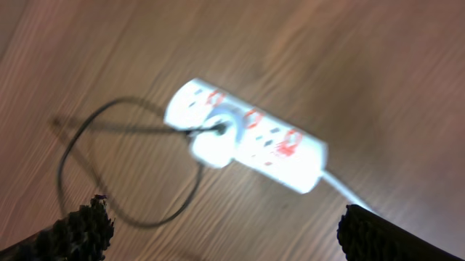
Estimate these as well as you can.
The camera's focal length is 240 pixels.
(1) How distant is the white adaptor at (x=260, y=141) from the gripper fingertips (mm)? Digits only.
Solution: 197
